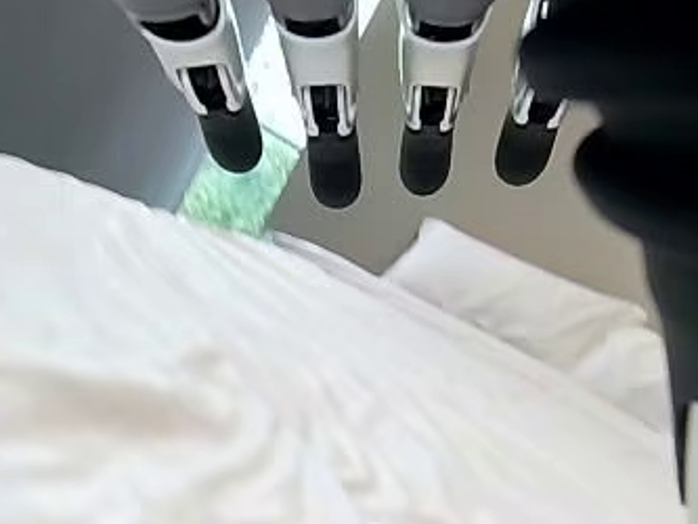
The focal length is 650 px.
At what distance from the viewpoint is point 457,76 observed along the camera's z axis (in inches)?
6.62

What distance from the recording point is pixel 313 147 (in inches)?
7.80

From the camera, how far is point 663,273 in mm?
66

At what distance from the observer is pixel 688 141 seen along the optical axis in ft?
0.18

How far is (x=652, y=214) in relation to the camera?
6.0 centimetres

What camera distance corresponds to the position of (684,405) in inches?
2.94

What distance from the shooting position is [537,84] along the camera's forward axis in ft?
0.22
